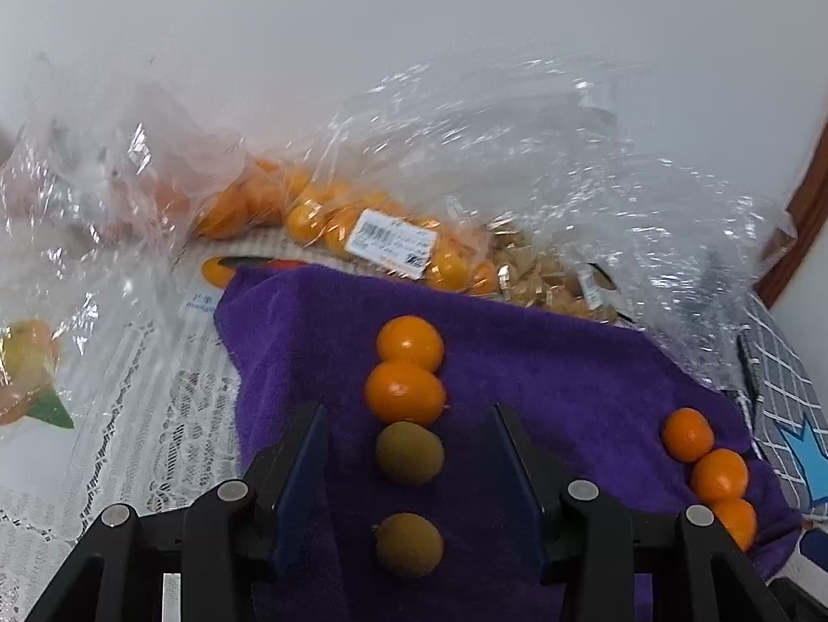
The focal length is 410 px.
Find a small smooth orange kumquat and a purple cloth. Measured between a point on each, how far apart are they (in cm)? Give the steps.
Small smooth orange kumquat: pixel (411, 339), depth ≈ 20.2 cm
Purple cloth: pixel (319, 343), depth ≈ 19.2 cm
Gap in the image plane ≈ 4.4 cm
Depth gap = 20.2 - 19.2 = 1.0 cm
Distance = sqrt(gap in the image plane^2 + depth gap^2) = sqrt(4.4^2 + 1.0^2) = 4.5 cm
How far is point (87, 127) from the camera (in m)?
0.170
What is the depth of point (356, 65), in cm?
29.8
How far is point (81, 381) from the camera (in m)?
0.144
